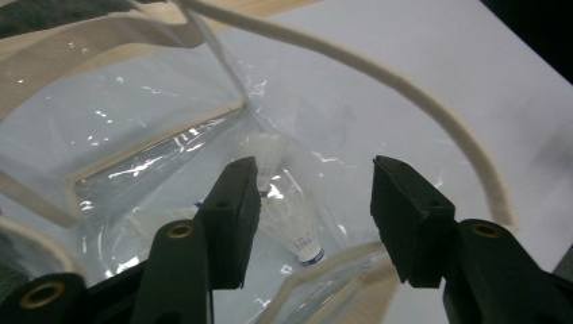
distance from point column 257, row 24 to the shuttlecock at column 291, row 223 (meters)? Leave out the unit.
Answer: 0.213
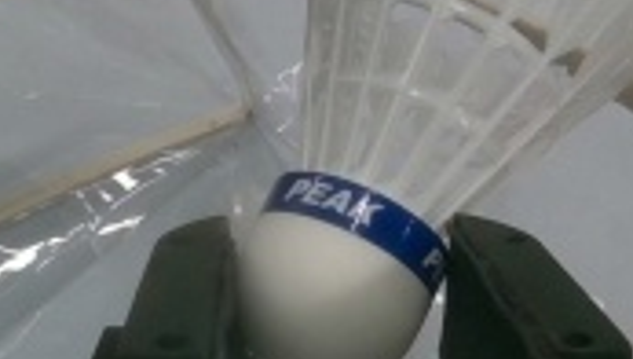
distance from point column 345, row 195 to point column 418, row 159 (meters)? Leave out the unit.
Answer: 0.011
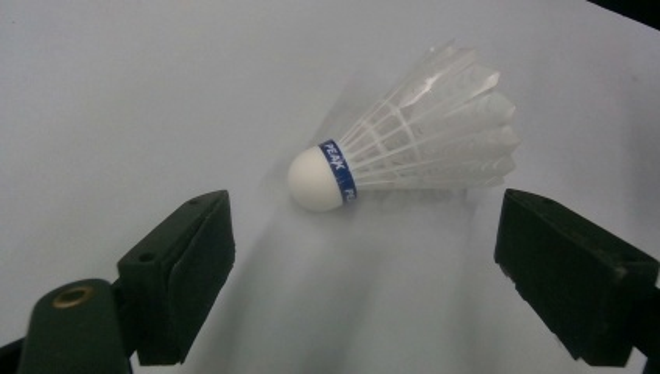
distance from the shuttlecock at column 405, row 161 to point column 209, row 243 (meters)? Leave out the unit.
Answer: 0.076
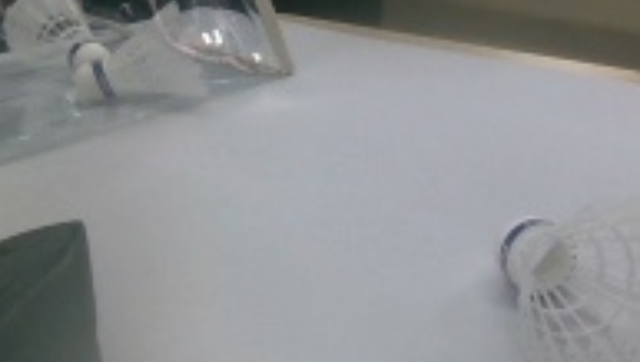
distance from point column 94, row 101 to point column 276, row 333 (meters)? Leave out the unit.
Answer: 0.252
